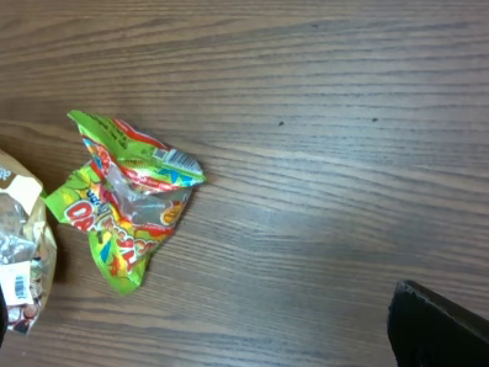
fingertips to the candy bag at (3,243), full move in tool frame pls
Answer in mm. left by 192 mm / down by 173 mm / forward by 249 mm
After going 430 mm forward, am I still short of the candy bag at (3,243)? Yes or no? no
